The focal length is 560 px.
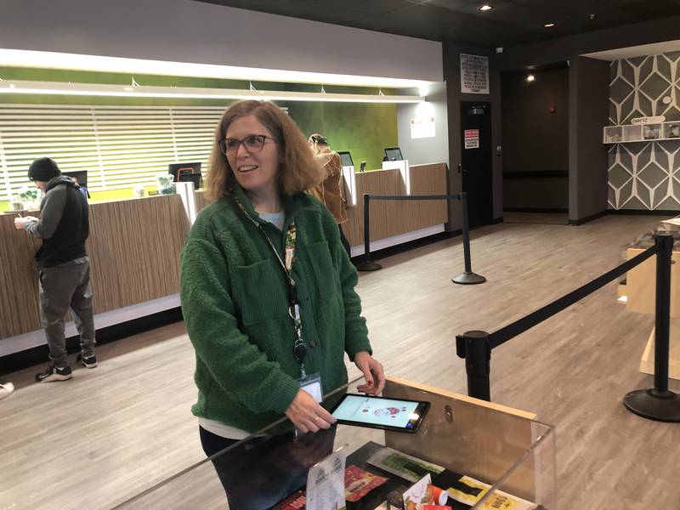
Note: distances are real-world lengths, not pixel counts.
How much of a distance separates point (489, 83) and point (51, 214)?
290 inches

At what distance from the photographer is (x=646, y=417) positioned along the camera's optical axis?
111 inches

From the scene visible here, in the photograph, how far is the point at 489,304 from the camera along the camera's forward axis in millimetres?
4871

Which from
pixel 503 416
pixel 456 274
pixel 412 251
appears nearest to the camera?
pixel 503 416

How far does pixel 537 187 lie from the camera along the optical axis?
10.6m

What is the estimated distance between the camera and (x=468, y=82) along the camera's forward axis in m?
8.65

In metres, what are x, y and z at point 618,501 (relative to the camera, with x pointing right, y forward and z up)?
(1.10, 2.20, -0.97)

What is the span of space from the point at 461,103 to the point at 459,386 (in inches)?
242

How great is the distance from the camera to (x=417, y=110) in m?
8.51

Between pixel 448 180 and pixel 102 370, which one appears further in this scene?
pixel 448 180

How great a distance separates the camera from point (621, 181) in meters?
9.50

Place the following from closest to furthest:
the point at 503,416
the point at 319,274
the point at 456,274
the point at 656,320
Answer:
the point at 503,416, the point at 319,274, the point at 656,320, the point at 456,274

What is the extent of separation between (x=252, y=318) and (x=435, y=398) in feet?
1.54

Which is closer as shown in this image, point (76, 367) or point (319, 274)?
point (319, 274)

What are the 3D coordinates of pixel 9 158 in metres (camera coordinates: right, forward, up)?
(-3.51, 5.92, 1.03)

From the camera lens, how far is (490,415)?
3.96 ft

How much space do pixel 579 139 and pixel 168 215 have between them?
21.5 feet

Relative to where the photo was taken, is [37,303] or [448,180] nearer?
[37,303]

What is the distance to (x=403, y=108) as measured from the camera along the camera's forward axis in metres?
8.72

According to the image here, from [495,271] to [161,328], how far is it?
11.5ft

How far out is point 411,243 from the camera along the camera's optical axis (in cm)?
791

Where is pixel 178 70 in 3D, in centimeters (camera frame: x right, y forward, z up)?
(-152, 523, 173)

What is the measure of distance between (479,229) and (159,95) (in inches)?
223
